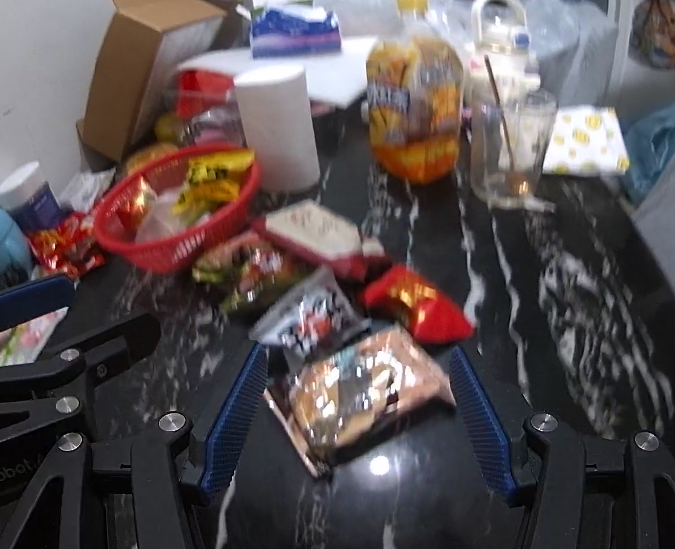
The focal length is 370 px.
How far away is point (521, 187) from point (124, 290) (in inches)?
15.96

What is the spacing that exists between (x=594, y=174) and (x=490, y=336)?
30.7cm

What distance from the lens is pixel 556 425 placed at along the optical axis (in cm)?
7.3

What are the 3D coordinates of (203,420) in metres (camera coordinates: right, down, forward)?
(-0.033, 0.035, 0.081)

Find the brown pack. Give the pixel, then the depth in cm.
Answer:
(366, 394), 20.7 cm

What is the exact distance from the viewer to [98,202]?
434 mm

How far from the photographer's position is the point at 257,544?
6.59 inches

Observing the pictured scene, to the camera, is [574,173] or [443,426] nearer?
[443,426]

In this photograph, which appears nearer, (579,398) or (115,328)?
(115,328)

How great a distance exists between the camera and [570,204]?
1.122 feet

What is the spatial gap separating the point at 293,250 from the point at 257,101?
177 mm

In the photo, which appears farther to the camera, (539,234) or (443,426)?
(539,234)

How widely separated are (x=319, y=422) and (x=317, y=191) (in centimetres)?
26.7

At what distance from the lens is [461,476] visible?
18.5 centimetres

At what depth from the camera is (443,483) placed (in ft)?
0.60

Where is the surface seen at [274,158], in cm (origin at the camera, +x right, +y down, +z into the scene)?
(-6.7, -12.1, 37.5)

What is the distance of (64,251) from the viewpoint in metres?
0.35

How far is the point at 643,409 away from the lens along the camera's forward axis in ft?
0.59
